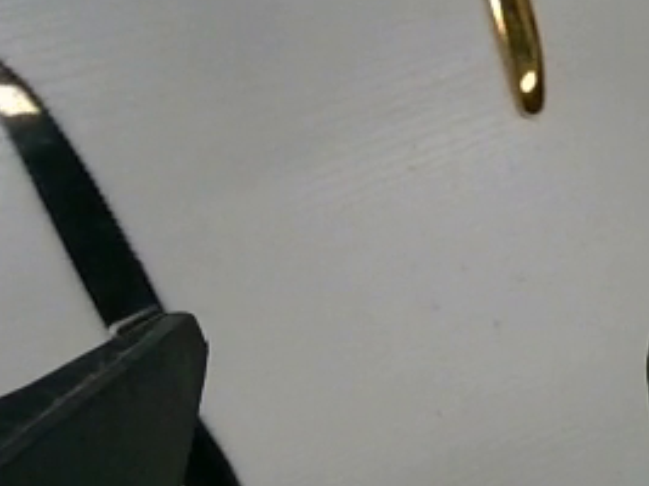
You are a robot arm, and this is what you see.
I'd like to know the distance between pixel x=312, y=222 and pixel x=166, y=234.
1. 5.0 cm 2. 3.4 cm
1
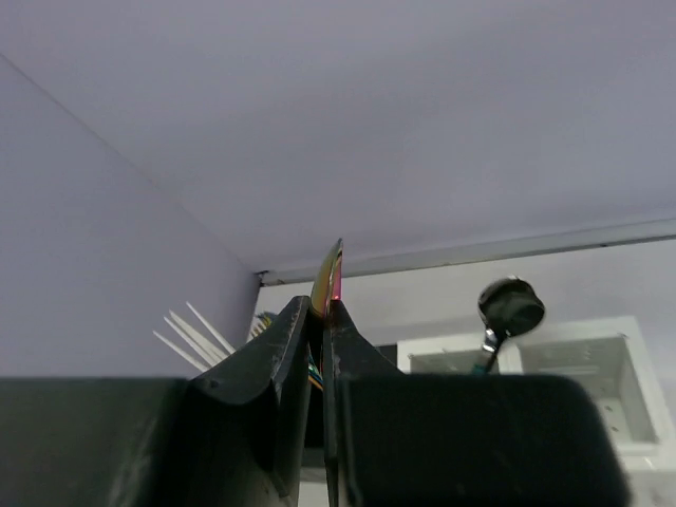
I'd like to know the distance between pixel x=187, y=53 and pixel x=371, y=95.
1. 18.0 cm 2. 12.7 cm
1
